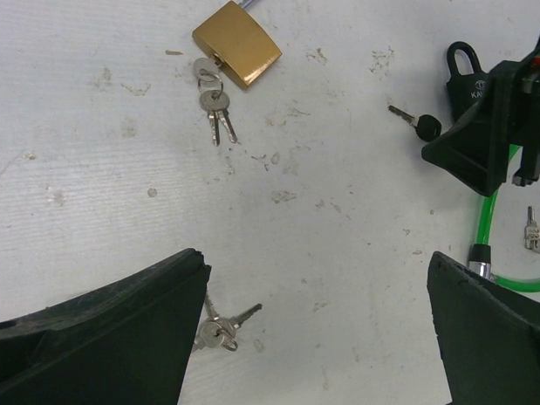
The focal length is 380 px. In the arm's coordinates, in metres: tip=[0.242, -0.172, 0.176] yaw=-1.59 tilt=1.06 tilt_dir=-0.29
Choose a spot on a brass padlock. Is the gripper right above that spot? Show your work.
Brass padlock: at (232, 38)
Spot straight below the gripper: (230, 255)
Gap right in the picture ~ -0.009 m
Gap up in the picture ~ 0.168 m
Picture right, in the arm's axes = (cos(yaw), sin(yaw)) = (cos(-1.59), sin(-1.59)) = (-0.019, -1.000)
Picture up, in the arm's axes = (-sin(yaw), cos(yaw)) = (1.000, -0.019)
Move = gap right * picture right + gap up * picture up = -0.009 * (-0.019, -1.000) + 0.168 * (1.000, -0.019) = (0.168, 0.006) m
New position = tip + move = (0.242, -0.172) + (0.168, 0.006) = (0.410, -0.166) m
Distance to move = sqrt(0.168**2 + 0.006**2) = 0.168 m
Lined up (within 0.02 m)? 0.168 >= 0.02, so no
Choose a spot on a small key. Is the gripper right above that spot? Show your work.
Small key: at (427, 126)
Spot straight below the gripper: (230, 255)
Gap right in the picture ~ 0.192 m
Gap up in the picture ~ 0.132 m
Picture right, in the arm's axes = (cos(yaw), sin(yaw)) = (cos(-1.59), sin(-1.59)) = (-0.019, -1.000)
Picture up, in the arm's axes = (-sin(yaw), cos(yaw)) = (1.000, -0.019)
Move = gap right * picture right + gap up * picture up = 0.192 * (-0.019, -1.000) + 0.132 * (1.000, -0.019) = (0.128, -0.195) m
New position = tip + move = (0.242, -0.172) + (0.128, -0.195) = (0.370, -0.367) m
Distance to move = sqrt(0.128**2 + (-0.195)**2) = 0.233 m
Lined up (within 0.02 m)? 0.233 >= 0.02, so no
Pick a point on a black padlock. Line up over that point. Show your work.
Black padlock: at (466, 86)
Spot straight below the gripper: (230, 255)
Gap right in the picture ~ 0.226 m
Gap up in the picture ~ 0.174 m
Picture right, in the arm's axes = (cos(yaw), sin(yaw)) = (cos(-1.59), sin(-1.59)) = (-0.019, -1.000)
Picture up, in the arm's axes = (-sin(yaw), cos(yaw)) = (1.000, -0.019)
Move = gap right * picture right + gap up * picture up = 0.226 * (-0.019, -1.000) + 0.174 * (1.000, -0.019) = (0.170, -0.229) m
New position = tip + move = (0.242, -0.172) + (0.170, -0.229) = (0.412, -0.401) m
Distance to move = sqrt(0.170**2 + (-0.229)**2) = 0.285 m
Lined up already (within 0.02 m)? 0.285 >= 0.02, so no
